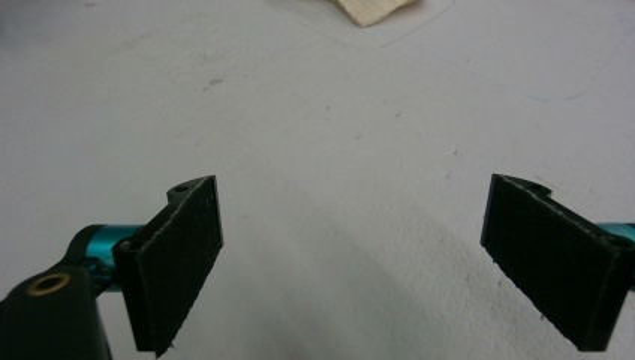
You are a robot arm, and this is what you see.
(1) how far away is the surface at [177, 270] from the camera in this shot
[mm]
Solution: 76mm
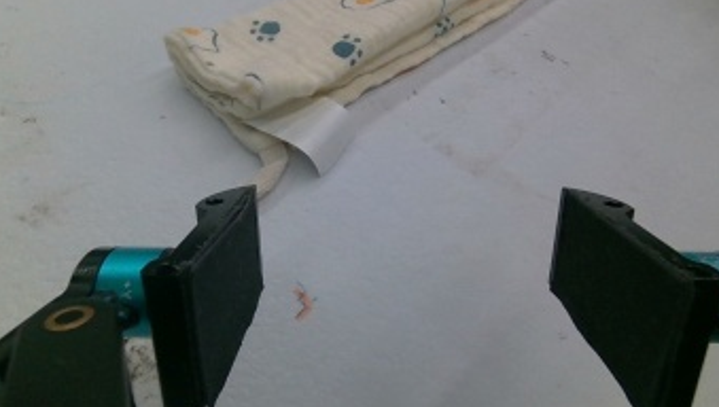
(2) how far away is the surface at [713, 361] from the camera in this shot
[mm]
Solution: 152mm
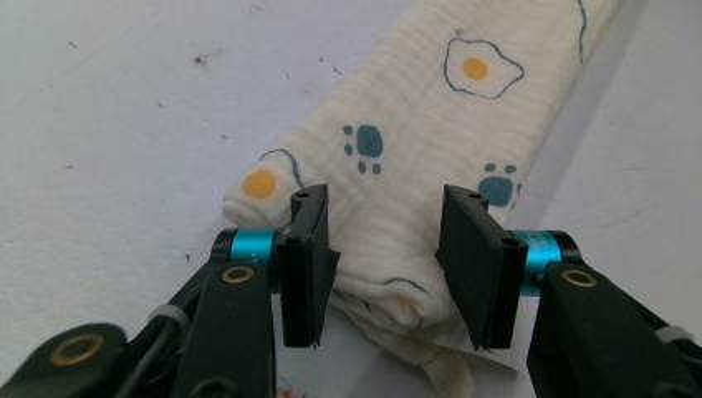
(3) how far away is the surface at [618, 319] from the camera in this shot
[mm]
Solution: 57mm
